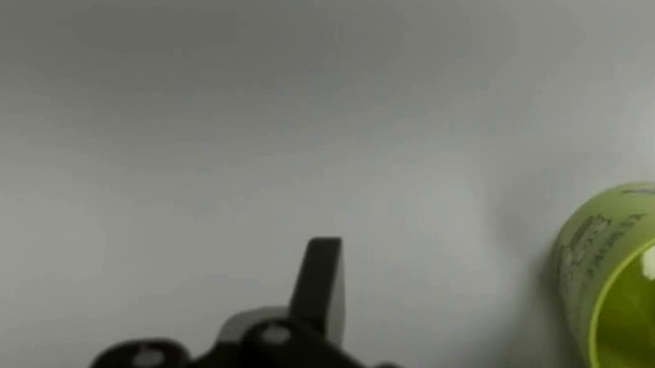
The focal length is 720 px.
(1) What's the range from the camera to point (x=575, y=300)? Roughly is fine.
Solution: 26 cm
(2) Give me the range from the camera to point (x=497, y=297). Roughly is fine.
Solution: 33 cm
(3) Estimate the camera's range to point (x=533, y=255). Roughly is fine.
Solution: 33 cm
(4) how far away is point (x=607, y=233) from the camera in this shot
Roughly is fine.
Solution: 26 cm
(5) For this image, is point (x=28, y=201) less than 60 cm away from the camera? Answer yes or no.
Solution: yes
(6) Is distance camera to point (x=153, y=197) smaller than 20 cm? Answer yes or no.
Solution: no
